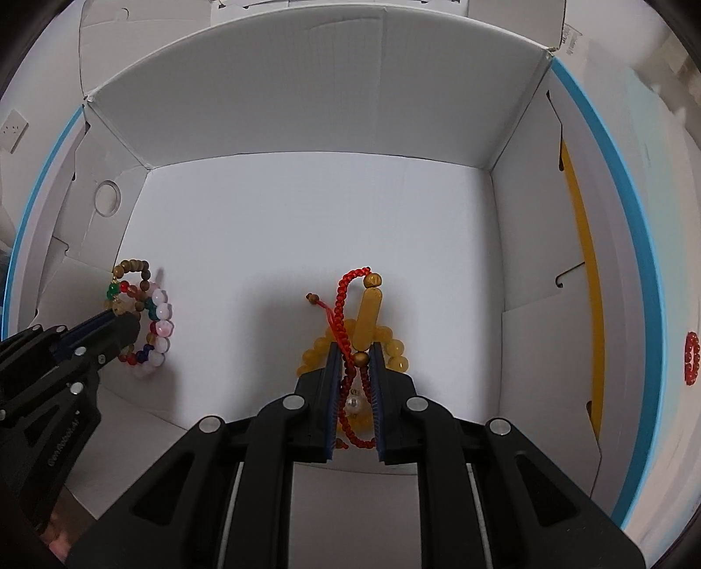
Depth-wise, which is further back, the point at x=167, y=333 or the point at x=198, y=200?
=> The point at x=198, y=200 lies farther out.
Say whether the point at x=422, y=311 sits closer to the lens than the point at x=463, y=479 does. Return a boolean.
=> False
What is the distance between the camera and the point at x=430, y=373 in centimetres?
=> Somewhere near 15.0 centimeters.
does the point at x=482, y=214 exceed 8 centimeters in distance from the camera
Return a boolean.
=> True
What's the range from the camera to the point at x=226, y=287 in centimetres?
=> 16.7 centimeters.
